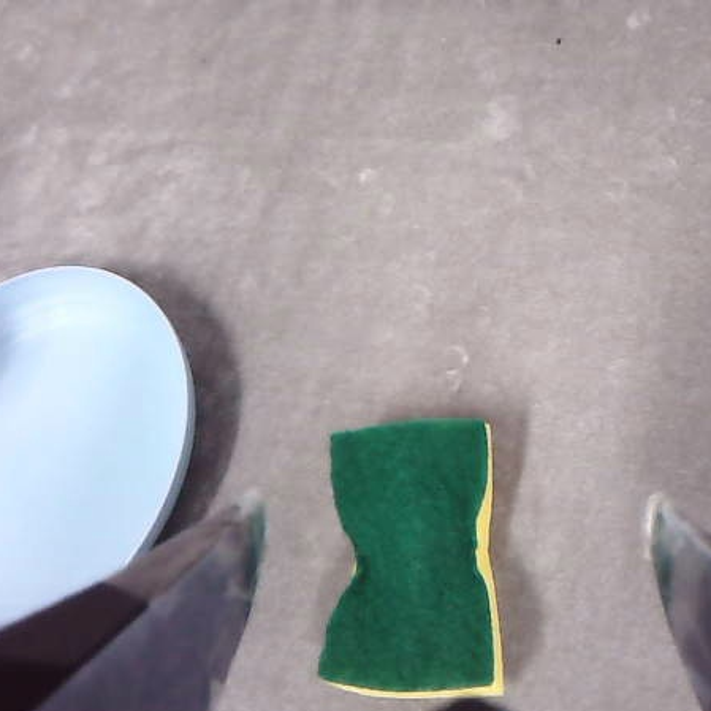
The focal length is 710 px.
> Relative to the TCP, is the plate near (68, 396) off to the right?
No.
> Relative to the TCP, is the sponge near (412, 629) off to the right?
No.
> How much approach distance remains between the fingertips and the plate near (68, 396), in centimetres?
23.2 centimetres from the fingertips.
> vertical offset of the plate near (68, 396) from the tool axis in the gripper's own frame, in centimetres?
For the arm to point straight at the plate near (68, 396), its up/down shift in the gripper frame is 7.3 centimetres down.
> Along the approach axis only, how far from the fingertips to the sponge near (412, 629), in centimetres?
Roughly 9.1 centimetres.
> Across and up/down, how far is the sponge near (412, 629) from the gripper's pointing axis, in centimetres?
Move the gripper 1.6 centimetres to the left and 10.4 centimetres down.
